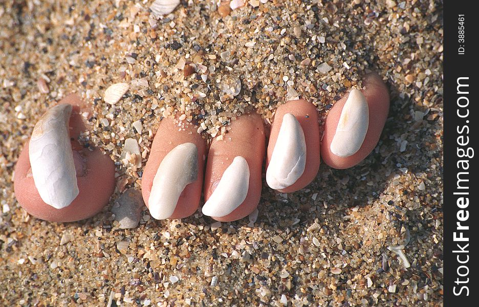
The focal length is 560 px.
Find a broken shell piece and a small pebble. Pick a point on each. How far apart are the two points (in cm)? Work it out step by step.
Broken shell piece: pixel (53, 158), depth ≈ 14.0 cm
Small pebble: pixel (128, 209), depth ≈ 15.1 cm
Difference across the image ≈ 2.1 cm
Depth difference = 15.1 - 14.0 = 1.1 cm
Straight-line distance = sqrt(difference across the image^2 + depth difference^2) = sqrt(2.1^2 + 1.1^2) = 2.4 cm
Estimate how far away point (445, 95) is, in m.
0.152
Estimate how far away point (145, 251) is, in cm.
14.9
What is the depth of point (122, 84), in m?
0.152
